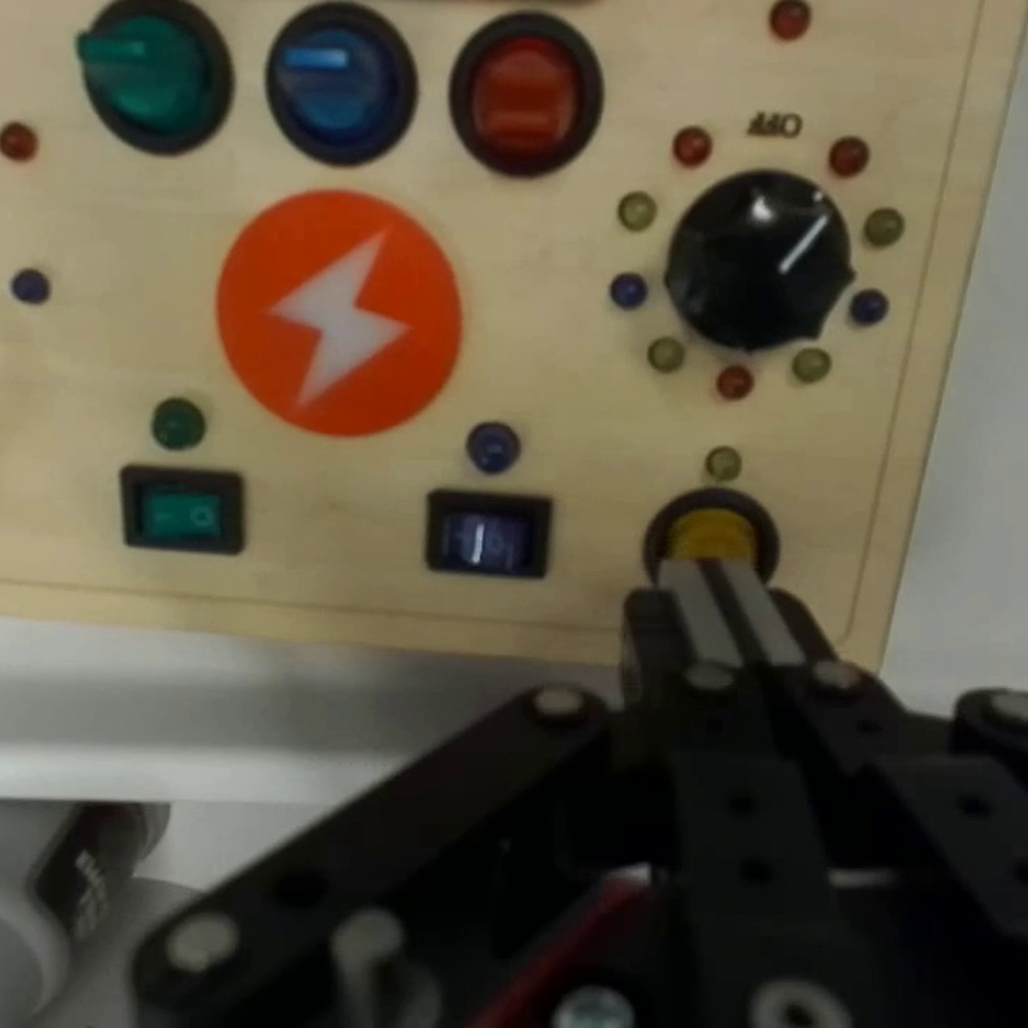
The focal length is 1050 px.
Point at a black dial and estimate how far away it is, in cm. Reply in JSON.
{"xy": [760, 259], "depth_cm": 14.8}
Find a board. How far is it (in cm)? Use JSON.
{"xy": [97, 343], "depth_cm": 17.1}
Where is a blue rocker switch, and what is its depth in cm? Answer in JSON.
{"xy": [489, 536], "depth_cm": 17.3}
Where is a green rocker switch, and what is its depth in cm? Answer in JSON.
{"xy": [182, 514], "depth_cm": 18.0}
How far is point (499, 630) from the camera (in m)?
0.180
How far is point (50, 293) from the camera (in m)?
0.169
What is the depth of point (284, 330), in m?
0.166
